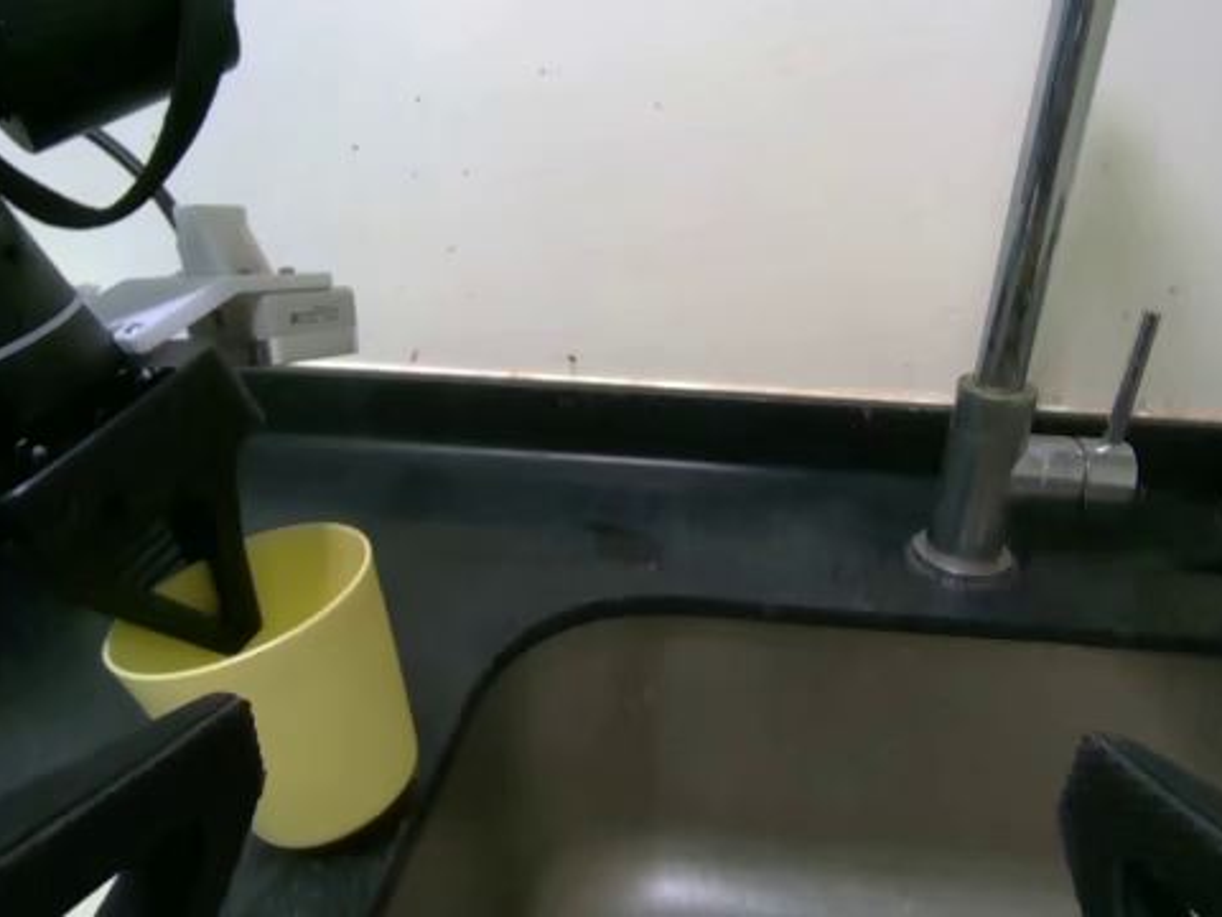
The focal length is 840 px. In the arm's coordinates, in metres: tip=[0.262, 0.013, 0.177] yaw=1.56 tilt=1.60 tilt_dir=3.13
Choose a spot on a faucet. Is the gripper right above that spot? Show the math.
Faucet: at (1027, 281)
Spot straight below the gripper: below the image
Offset right in the image ~ 0.160 m
Offset up in the image ~ 0.302 m
Image right, in the arm's axes = (cos(yaw), sin(yaw)) = (cos(1.56), sin(1.56)) = (0.011, 1.000)
Image up, in the arm's axes = (-sin(yaw), cos(yaw)) = (-1.000, 0.011)
Move = offset right * image right + offset up * image up = 0.160 * (0.011, 1.000) + 0.302 * (-1.000, 0.011) = (-0.300, 0.163) m
Target = tip + move = (0.262, 0.013) + (-0.300, 0.163) = (-0.038, 0.176) m
Length of the move = sqrt((-0.300)**2 + 0.163**2) = 0.341 m
Lined up (within 0.02 m)? 0.341 >= 0.02, so no
